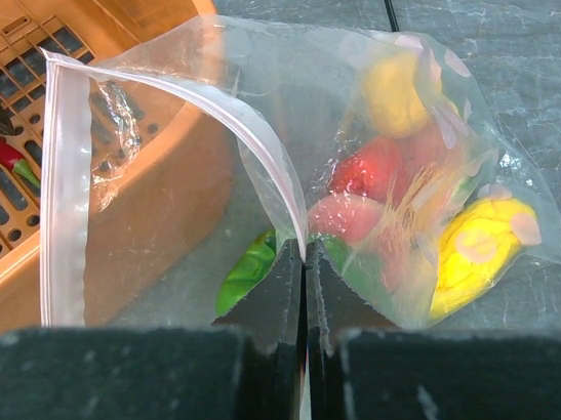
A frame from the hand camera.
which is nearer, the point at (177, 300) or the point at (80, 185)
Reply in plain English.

Between the point at (177, 300) and the point at (80, 185), the one more in the foreground is the point at (80, 185).

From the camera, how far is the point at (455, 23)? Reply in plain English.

The point at (455, 23) has a depth from the camera of 0.407 meters.

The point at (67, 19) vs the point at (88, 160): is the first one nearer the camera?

No.

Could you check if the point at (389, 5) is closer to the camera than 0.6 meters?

Yes.

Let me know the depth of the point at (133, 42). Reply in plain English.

The depth of the point at (133, 42) is 0.381 meters.

